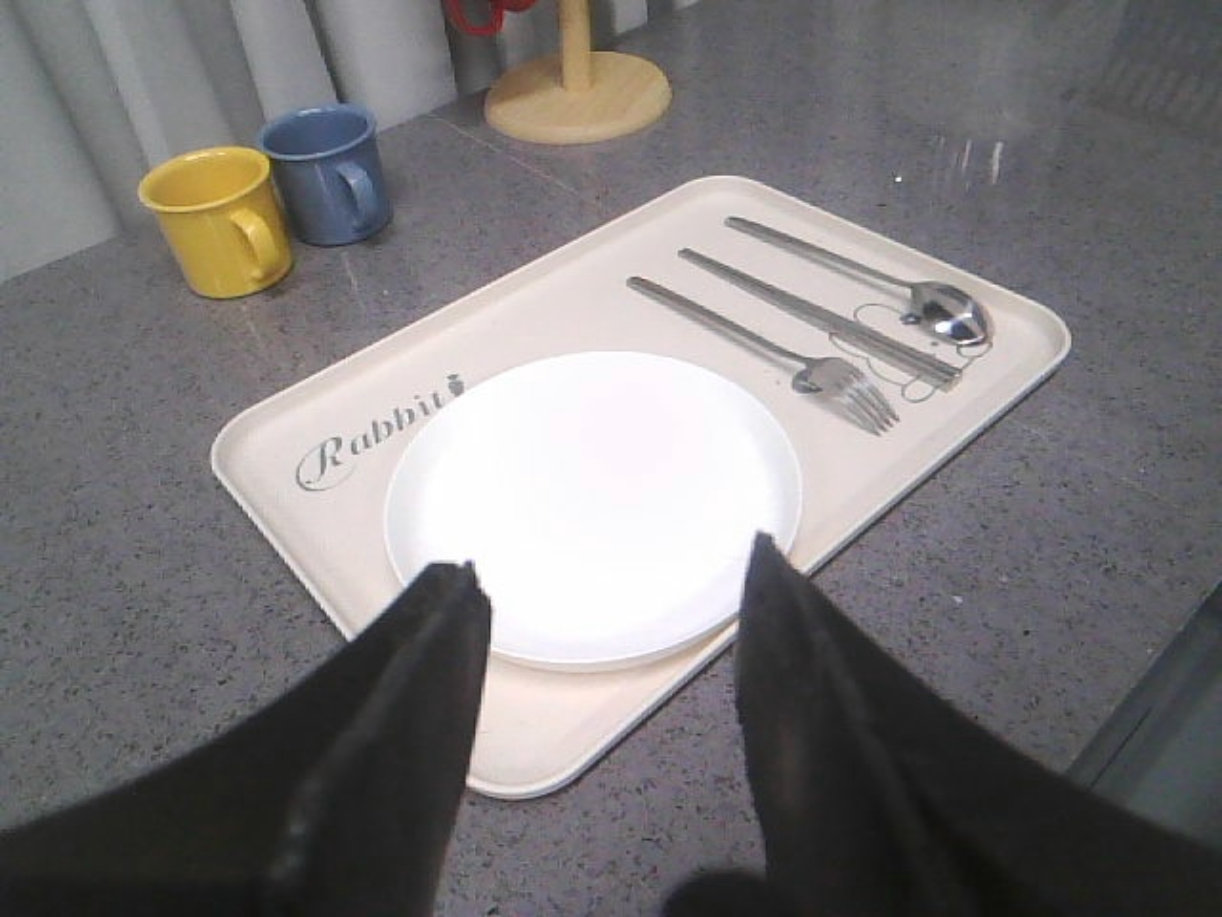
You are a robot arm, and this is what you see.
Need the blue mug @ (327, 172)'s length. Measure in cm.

Probably 9.3 cm.

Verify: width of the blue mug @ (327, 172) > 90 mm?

no

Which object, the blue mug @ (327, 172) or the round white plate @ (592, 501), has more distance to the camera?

The blue mug lies farther out.

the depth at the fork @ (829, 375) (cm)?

It's roughly 48.3 cm from the lens.

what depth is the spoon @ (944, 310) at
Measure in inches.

Estimated at 20.0 in.

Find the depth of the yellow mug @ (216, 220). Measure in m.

The yellow mug @ (216, 220) sits about 0.541 m away.

